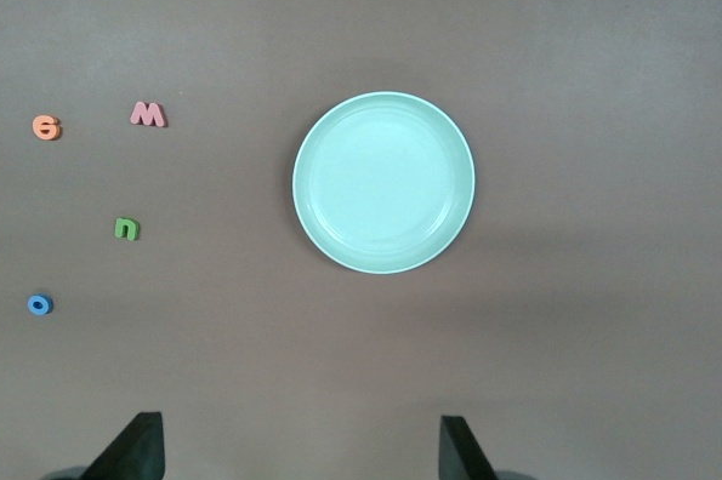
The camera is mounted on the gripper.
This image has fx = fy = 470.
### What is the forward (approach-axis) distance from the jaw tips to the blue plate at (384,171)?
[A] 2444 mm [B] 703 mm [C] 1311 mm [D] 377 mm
[D] 377 mm

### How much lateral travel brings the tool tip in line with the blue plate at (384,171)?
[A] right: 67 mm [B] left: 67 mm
[A] right: 67 mm

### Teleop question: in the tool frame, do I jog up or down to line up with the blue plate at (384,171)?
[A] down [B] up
[B] up

